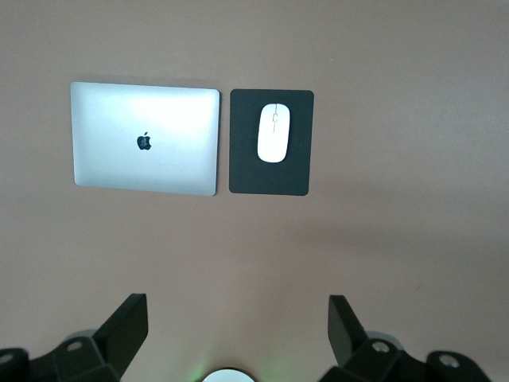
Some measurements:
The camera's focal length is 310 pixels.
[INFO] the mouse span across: 59 mm
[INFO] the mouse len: 114 mm
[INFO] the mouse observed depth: 601 mm
